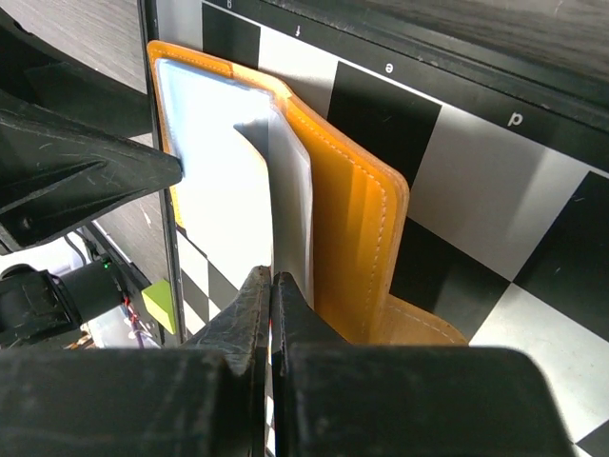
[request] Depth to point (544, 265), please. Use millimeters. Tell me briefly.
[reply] Looks like 104 mm.
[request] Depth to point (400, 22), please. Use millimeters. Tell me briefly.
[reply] Looks like 108 mm.
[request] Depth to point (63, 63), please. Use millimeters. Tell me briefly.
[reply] Looks like 193 mm.
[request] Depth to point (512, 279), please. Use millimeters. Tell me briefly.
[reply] Looks like 111 mm.
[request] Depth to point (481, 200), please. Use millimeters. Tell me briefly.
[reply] Looks like 109 mm.
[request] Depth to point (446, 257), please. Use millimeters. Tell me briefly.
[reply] Looks like 123 mm.
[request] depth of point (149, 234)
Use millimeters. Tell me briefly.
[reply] Looks like 372 mm.
